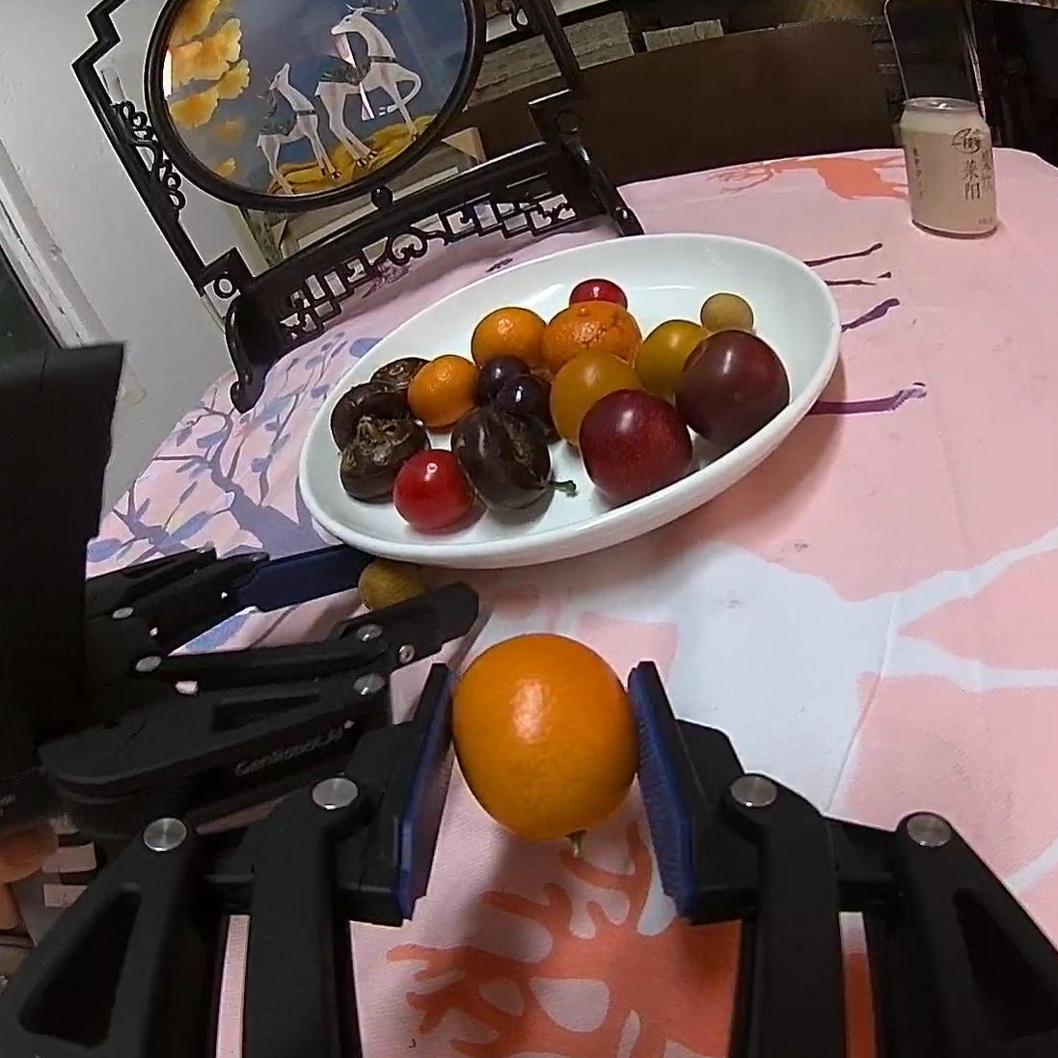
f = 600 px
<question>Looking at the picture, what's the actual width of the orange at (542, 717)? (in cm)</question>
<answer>3.2 centimetres</answer>
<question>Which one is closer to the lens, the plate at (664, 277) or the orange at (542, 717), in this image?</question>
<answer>The orange</answer>
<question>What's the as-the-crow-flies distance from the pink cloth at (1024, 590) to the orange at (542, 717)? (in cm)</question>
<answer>14.3 centimetres</answer>
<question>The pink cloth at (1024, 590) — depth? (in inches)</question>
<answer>5.1 inches</answer>
